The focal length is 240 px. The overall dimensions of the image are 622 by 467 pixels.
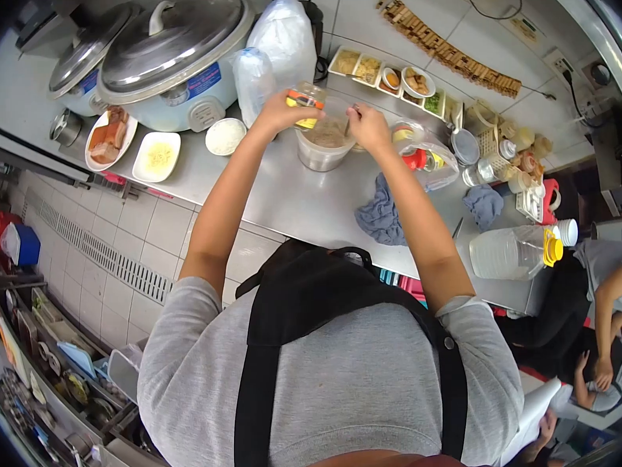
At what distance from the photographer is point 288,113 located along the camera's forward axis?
0.349 meters

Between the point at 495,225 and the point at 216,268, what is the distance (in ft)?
2.708

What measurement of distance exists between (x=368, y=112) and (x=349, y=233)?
325 millimetres

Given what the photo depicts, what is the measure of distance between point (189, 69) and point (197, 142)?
25.0cm

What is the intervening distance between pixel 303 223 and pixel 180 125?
445mm

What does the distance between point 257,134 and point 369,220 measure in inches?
14.57

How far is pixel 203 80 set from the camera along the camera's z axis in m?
0.414

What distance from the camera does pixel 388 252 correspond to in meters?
0.614

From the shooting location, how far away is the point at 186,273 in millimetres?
323

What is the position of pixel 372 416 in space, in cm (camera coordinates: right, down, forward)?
(4.4, 13.4, 13.5)

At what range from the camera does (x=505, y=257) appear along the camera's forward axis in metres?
0.476

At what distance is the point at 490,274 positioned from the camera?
546mm

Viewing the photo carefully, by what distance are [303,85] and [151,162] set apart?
0.493 metres

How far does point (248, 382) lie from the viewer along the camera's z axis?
16.6 centimetres

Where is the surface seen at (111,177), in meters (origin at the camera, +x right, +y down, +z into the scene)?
(-0.950, -0.267, 0.833)

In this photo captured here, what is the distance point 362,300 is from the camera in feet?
0.874

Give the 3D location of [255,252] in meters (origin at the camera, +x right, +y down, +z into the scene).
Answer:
(-0.320, 0.108, 1.362)

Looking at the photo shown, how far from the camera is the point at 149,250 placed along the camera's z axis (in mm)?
1298
